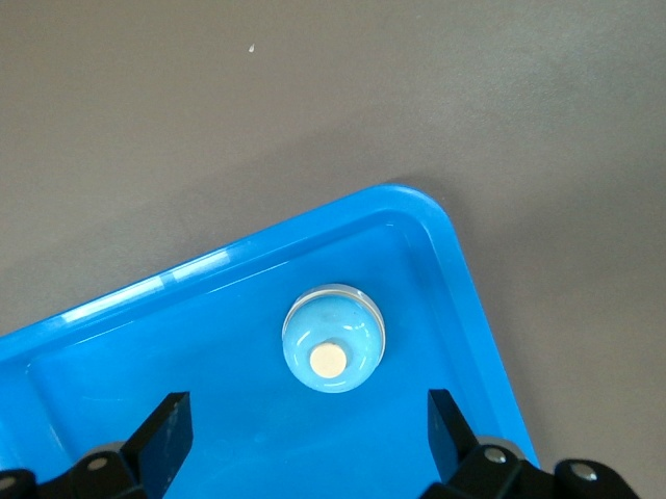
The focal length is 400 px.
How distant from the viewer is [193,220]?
259 millimetres

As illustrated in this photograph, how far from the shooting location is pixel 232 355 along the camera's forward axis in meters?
0.27

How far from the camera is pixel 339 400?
0.27m

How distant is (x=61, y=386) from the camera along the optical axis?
0.28 metres

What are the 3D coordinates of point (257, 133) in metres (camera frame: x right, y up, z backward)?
(-0.048, 0.072, -0.246)

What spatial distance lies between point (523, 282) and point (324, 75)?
0.572 ft

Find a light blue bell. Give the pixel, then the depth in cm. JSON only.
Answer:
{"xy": [333, 338], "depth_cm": 22.1}

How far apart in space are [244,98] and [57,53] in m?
0.12

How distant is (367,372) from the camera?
0.760 ft

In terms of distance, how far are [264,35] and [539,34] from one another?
15.7 cm

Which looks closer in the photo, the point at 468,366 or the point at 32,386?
the point at 468,366

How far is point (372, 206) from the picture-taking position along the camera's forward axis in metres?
0.22

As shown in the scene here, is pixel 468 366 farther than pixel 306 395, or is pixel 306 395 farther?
pixel 306 395

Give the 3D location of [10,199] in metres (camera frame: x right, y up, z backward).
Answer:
(-0.217, 0.035, -0.267)

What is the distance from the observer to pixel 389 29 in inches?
9.07

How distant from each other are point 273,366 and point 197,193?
123 mm

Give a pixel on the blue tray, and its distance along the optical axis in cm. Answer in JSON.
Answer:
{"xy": [125, 344], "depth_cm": 27.4}

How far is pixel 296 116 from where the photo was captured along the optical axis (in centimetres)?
24.3

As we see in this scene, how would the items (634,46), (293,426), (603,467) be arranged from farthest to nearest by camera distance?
(293,426)
(634,46)
(603,467)
